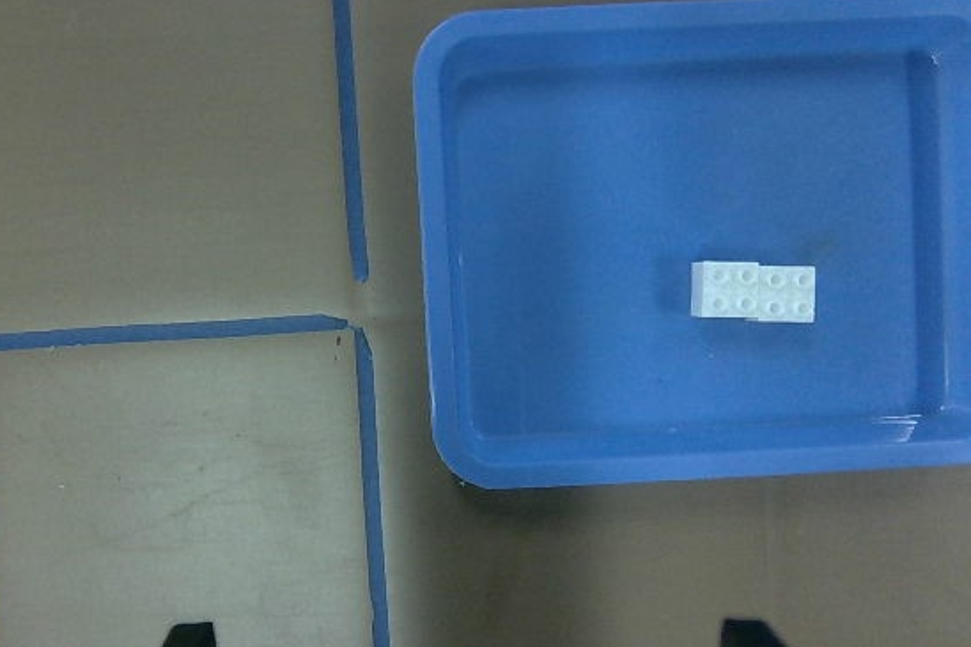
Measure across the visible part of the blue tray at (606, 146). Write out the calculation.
Physical span: about 26.4 cm
Opposite edges: (690, 3), (713, 476)
Apparent span = sqrt((713 - 690)^2 + (476 - 3)^2) = 474 px
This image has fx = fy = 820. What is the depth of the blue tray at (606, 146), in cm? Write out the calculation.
Distance from the camera = focal length * physical span / apparent span = 820 * 26.4 / 474 = 45.7 cm
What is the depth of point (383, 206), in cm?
49.1
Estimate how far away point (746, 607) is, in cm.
50.1
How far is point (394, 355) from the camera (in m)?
0.49
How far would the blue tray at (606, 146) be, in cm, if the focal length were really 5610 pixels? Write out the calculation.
Distance from the camera = focal length * physical span / apparent span = 5610 * 26.4 / 474 = 312.5 cm
